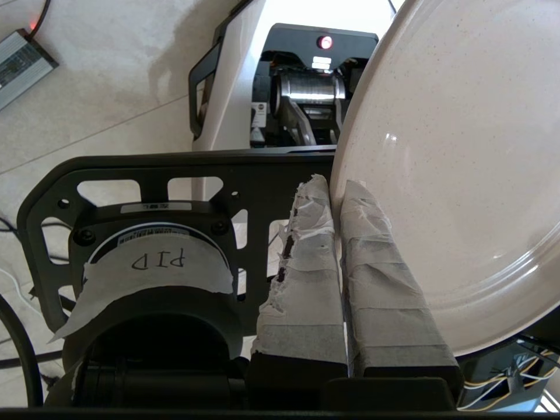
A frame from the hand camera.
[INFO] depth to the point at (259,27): 79.2 cm.
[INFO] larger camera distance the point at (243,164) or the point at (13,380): The point at (13,380).
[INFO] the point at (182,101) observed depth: 105.5 cm.
